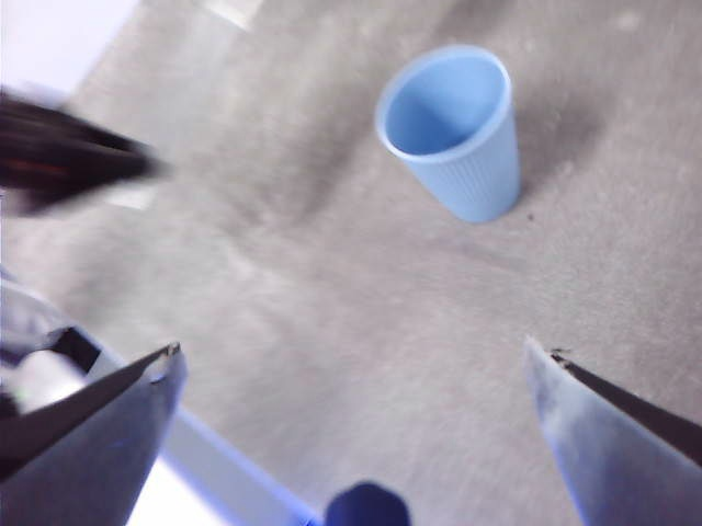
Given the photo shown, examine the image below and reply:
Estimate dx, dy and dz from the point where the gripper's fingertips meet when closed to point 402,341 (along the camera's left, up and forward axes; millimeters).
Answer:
(-31, -33, 228)

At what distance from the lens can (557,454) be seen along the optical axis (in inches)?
4.53

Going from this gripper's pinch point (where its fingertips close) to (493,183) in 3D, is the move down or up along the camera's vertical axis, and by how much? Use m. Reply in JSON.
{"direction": "up", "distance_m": 0.076}

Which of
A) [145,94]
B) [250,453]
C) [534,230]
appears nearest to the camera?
[534,230]

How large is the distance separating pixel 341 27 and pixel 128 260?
34.5 centimetres

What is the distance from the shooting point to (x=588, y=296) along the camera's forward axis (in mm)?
317

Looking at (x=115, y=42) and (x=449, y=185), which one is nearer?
(x=449, y=185)

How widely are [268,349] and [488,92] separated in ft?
0.851

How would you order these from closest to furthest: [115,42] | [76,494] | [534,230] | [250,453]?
[76,494] < [534,230] < [250,453] < [115,42]

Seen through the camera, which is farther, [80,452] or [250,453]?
[250,453]

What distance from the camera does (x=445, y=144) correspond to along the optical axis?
0.365 meters

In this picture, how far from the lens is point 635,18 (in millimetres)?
383

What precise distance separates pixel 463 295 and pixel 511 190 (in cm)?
8.1

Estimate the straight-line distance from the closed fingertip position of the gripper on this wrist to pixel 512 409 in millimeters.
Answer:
211

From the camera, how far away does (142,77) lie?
0.697 metres

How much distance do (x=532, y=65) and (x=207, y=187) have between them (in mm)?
341

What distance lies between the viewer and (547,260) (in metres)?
0.338

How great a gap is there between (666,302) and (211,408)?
0.343m

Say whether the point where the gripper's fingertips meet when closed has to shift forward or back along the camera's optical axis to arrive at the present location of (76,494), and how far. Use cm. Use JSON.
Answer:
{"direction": "back", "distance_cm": 5.0}

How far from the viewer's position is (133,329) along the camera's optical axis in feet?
1.627

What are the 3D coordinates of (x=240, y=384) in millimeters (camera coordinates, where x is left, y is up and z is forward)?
(99, -102, 411)

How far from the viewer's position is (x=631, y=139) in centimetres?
34.6

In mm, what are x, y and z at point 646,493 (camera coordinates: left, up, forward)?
(-50, -41, 86)

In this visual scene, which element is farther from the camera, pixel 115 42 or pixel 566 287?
pixel 115 42

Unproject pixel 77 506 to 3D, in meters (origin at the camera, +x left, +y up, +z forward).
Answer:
(0.048, -0.042, 0.085)

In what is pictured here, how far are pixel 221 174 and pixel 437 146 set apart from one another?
268 mm

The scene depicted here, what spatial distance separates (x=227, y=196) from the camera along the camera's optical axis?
1.686 ft
